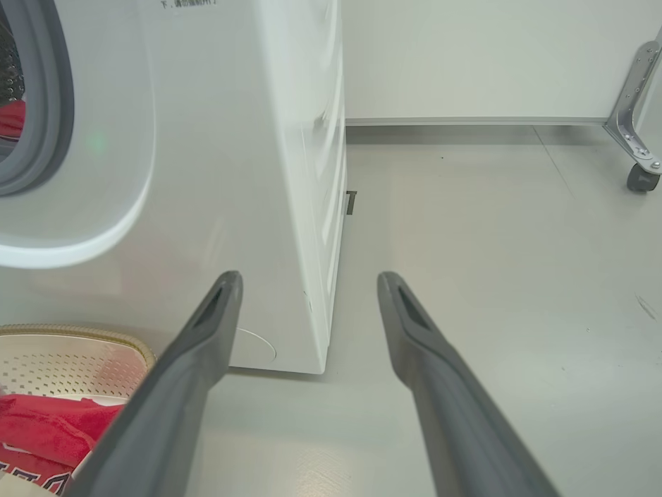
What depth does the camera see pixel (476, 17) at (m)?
Approximately 0.657 meters.
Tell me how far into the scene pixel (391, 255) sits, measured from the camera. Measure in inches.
It's 24.1 inches away.
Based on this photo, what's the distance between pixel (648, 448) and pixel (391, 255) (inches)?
About 15.6 inches apart.
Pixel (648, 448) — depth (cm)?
37.6 centimeters or so.
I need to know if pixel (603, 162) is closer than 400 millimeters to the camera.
No
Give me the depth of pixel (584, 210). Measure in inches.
Approximately 26.6 inches.
